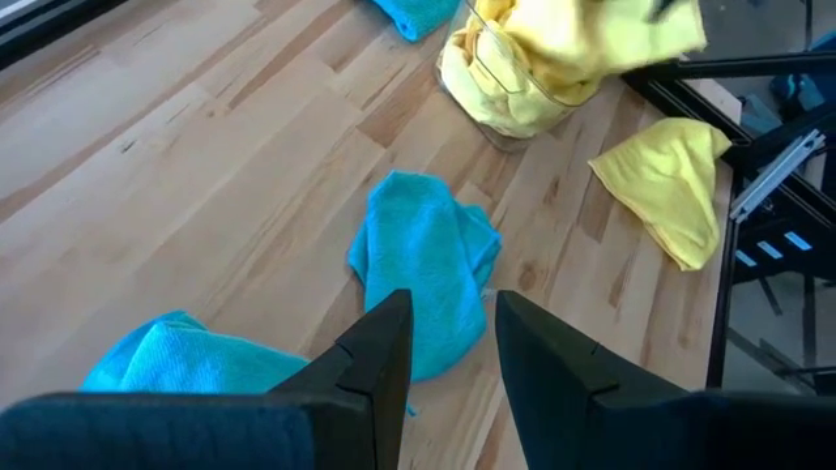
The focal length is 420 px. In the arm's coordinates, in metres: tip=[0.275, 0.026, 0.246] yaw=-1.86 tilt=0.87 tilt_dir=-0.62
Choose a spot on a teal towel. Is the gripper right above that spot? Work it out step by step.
Teal towel: at (173, 358)
Where the gripper would land: (316, 401)
Gap right in the image: about -0.095 m
Gap up in the image: about 0.015 m
Image right, in the arm's axes = (cos(yaw), sin(yaw)) = (cos(-1.86), sin(-1.86)) = (-0.285, -0.958)
Image up, in the arm's axes = (-sin(yaw), cos(yaw)) = (0.958, -0.285)
Move = gap right * image right + gap up * image up = -0.095 * (-0.285, -0.958) + 0.015 * (0.958, -0.285) = (0.041, 0.087) m
Target = tip + move = (0.275, 0.026) + (0.041, 0.087) = (0.316, 0.113) m
Distance to move = sqrt(0.041^2 + 0.087^2) = 0.096 m
Lined up (within 0.02 m)? 0.096 >= 0.02, so no
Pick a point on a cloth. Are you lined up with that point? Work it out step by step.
Cloth: at (427, 242)
Where the gripper would land: (316, 401)
Gap right in the image: about 0.081 m
Gap up in the image: about 0.137 m
Image right, in the arm's axes = (cos(yaw), sin(yaw)) = (cos(-1.86), sin(-1.86)) = (-0.285, -0.958)
Image up, in the arm's axes = (-sin(yaw), cos(yaw)) = (0.958, -0.285)
Move = gap right * image right + gap up * image up = 0.081 * (-0.285, -0.958) + 0.137 * (0.958, -0.285) = (0.108, -0.117) m
Target = tip + move = (0.275, 0.026) + (0.108, -0.117) = (0.383, -0.091) m
Distance to move = sqrt(0.108^2 + (-0.117)^2) = 0.159 m
Lined up (within 0.02 m)? 0.159 >= 0.02, so no
